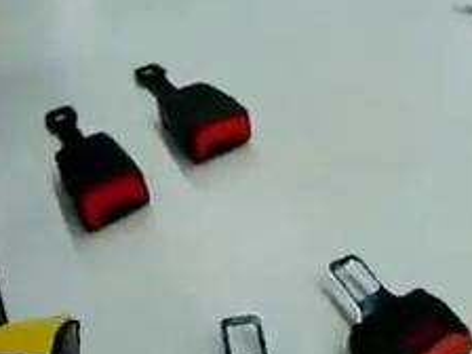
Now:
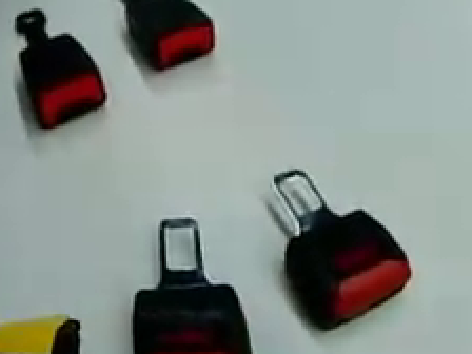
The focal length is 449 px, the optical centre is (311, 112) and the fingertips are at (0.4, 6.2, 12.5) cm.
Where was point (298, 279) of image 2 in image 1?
out of view
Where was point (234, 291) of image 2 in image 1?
out of view
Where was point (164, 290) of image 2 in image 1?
out of view
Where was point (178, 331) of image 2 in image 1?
out of view
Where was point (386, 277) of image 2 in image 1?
[451, 350]
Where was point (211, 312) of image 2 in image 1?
out of view
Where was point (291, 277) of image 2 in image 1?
out of view
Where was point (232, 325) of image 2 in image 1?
out of view
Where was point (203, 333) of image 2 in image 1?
out of view
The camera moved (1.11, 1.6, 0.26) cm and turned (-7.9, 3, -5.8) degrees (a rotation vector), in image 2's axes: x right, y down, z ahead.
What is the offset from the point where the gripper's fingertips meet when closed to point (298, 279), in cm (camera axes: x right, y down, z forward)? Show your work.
In image 1: out of view, so can't triangulate
Depth by eye ≈ 21.5 cm
Right of the camera ≈ -0.7 cm
Down from the camera ≈ 8.4 cm
Offset = (right, down, depth) - fingertips = (-0.7, 8.4, 21.5) - (0.4, 6.2, 12.5) = (-1.1, 2.2, 9.0) cm
Between the fingers? no
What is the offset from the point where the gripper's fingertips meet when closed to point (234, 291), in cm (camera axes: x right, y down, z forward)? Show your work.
In image 1: out of view, so can't triangulate
Depth by eye ≈ 19.6 cm
Right of the camera ≈ -3.6 cm
Down from the camera ≈ 8.4 cm
Offset = (right, down, depth) - fingertips = (-3.6, 8.4, 19.6) - (0.4, 6.2, 12.5) = (-4.0, 2.2, 7.1) cm
Between the fingers? no
